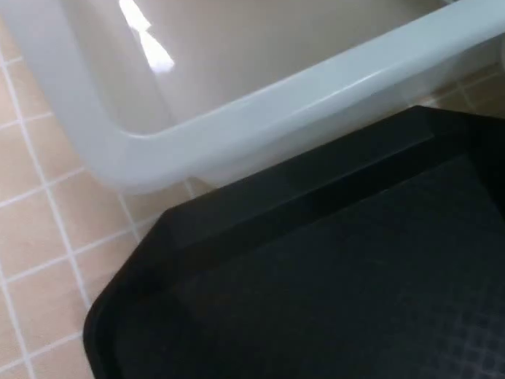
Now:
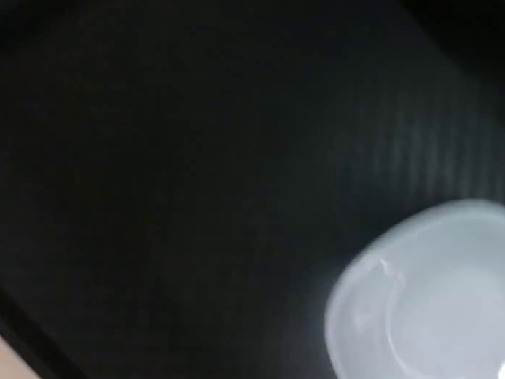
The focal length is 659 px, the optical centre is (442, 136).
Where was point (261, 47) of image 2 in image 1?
[419, 292]
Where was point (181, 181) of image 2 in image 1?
out of view
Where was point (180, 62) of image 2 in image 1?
[352, 292]
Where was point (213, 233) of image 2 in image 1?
out of view
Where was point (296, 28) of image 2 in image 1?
[452, 282]
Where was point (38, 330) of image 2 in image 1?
out of view
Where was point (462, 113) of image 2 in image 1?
out of view
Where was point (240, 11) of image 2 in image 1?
[410, 258]
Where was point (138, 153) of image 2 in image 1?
[299, 366]
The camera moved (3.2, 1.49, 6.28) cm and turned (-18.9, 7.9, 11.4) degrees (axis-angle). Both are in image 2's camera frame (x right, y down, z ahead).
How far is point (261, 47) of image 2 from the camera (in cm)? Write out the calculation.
In image 1: (419, 292)
Lens distortion: small
Corrected for the turn = (419, 292) rotated by (18.9, -7.9, -11.4) degrees = (338, 84)
Disparity in x = 338 - 261 = 77 px
Pixels from centre = 338 - 442 = -104 px
Depth = (focal length × move right - pixels from centre × move ahead) / disparity = (659 × 3.2 - (-104) × 6.28) / 77 = (2108.8 - (-653.12)) / 77 = 2761.92 / 77 = 35.9 cm
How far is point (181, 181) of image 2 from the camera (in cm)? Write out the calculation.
In image 1: out of view, so can't triangulate
Depth ≈ 34.7 cm
